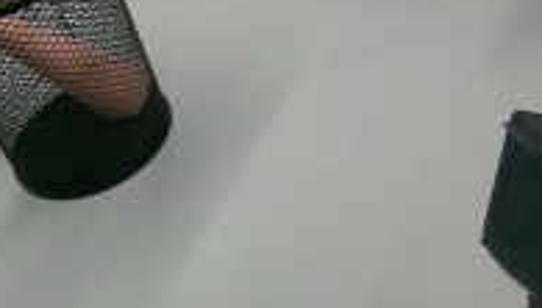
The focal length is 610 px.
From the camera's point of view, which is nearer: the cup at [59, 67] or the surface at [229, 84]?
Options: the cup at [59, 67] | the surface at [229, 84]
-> the cup at [59, 67]
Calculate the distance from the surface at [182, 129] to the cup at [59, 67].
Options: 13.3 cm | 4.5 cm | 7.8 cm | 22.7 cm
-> 7.8 cm
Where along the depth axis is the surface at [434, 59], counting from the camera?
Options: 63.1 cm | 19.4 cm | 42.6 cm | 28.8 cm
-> 28.8 cm
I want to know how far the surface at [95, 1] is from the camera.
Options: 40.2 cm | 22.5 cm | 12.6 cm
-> 22.5 cm
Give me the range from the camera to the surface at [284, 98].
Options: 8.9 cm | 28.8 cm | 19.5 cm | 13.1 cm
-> 28.8 cm
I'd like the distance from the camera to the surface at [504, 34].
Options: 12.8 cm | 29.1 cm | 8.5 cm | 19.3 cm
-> 29.1 cm
